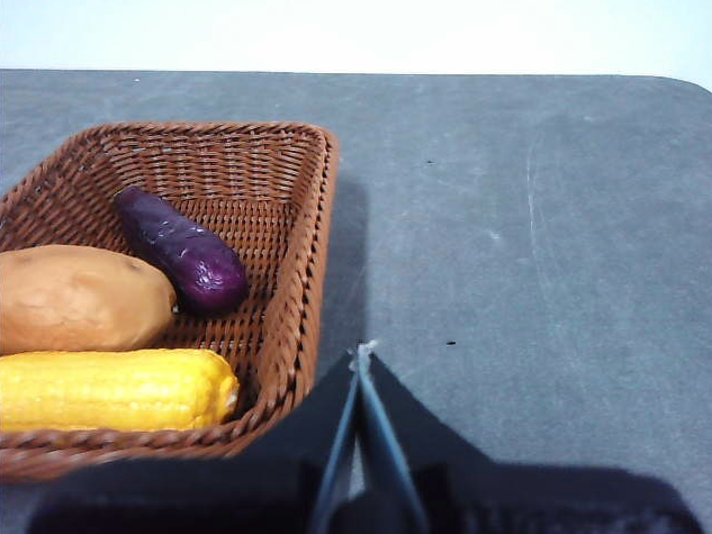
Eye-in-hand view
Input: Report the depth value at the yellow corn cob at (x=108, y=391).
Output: I'd say 202 millimetres.
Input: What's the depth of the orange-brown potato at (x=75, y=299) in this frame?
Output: 228 millimetres.
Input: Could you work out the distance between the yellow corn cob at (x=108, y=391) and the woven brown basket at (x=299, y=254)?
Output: That's roughly 105 millimetres.
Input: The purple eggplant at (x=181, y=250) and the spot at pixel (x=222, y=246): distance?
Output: Best guess: 21 millimetres.
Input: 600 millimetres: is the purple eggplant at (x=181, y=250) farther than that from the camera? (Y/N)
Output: N
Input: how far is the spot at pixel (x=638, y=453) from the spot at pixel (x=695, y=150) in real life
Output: About 390 millimetres apart.
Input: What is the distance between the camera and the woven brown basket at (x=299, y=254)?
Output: Around 259 millimetres.
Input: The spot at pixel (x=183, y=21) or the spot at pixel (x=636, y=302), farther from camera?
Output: the spot at pixel (x=183, y=21)
